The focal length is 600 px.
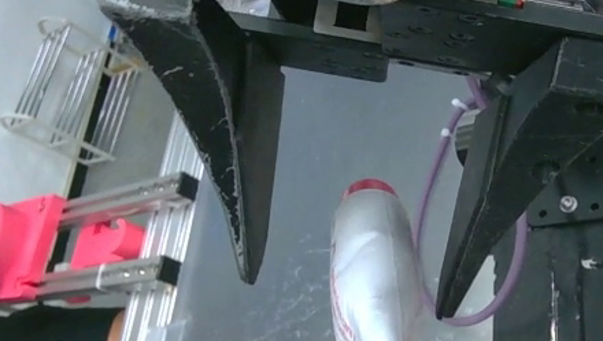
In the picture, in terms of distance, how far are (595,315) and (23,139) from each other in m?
2.737

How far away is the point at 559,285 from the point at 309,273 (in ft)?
0.821

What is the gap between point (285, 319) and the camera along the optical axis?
582 mm

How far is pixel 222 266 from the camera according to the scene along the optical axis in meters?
0.678

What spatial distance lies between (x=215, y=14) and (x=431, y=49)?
54 mm

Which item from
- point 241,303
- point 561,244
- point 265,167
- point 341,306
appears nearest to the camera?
point 341,306

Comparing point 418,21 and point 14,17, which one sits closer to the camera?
point 418,21

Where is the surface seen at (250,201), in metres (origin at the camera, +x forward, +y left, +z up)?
(0.188, 0.015, -0.010)

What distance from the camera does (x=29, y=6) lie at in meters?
2.849

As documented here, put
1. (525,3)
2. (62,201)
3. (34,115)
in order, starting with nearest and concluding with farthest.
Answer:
(525,3)
(62,201)
(34,115)

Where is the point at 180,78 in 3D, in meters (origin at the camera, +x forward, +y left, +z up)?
(0.151, 0.028, 0.022)

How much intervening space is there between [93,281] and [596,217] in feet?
2.046

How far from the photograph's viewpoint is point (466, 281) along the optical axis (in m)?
0.189

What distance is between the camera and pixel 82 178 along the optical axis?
2.983 m

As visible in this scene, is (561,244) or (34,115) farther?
(34,115)

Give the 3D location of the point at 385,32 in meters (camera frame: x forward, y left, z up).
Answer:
(0.151, -0.022, 0.035)

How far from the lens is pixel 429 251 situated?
0.506 meters

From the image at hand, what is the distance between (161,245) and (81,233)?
0.621 feet

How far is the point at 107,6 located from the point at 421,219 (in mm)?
424

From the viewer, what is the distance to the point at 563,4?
129mm

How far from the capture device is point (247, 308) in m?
0.625

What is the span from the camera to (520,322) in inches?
16.75

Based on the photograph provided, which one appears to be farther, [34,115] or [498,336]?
[34,115]
